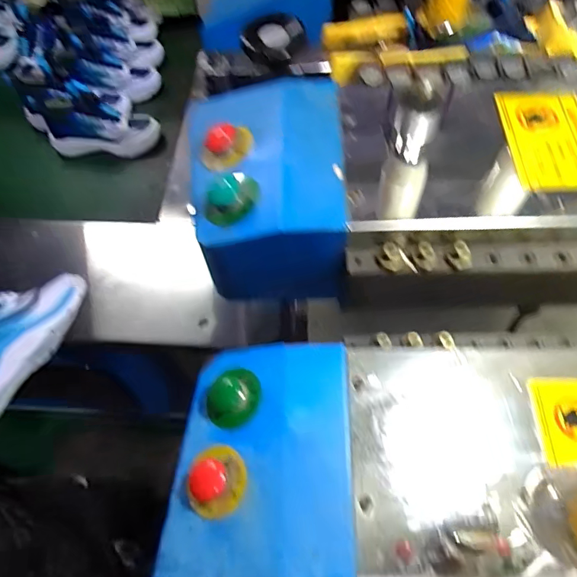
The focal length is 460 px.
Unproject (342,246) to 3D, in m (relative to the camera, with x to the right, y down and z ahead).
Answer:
(0.050, -0.039, 0.425)

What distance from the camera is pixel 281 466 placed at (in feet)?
1.284

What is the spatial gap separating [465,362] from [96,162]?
2.766 ft

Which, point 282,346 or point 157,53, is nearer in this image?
point 282,346

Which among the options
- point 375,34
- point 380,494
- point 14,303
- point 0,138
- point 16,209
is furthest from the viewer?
point 0,138

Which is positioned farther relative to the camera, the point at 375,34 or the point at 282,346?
the point at 375,34

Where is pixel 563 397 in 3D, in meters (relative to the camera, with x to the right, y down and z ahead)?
(0.246, 0.098, 0.407)

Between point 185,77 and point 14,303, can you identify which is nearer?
point 14,303

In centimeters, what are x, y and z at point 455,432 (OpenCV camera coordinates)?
(14.6, 12.6, 39.9)

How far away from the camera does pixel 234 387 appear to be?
43.5 cm

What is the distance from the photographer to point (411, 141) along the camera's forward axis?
0.667 meters

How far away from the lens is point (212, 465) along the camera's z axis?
402 millimetres

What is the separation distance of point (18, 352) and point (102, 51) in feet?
2.651

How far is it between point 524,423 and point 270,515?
0.761 ft

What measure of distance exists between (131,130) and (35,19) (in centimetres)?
39.6

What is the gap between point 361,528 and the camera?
365 mm

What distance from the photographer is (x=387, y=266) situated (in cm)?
41.2

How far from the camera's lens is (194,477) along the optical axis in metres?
0.402

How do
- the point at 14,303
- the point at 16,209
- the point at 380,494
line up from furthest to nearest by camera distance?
the point at 16,209 → the point at 14,303 → the point at 380,494

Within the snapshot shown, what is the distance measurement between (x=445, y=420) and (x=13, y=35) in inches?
47.88

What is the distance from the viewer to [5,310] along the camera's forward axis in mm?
472

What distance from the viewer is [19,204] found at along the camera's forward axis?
0.909 metres

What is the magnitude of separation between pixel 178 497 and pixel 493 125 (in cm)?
60.9
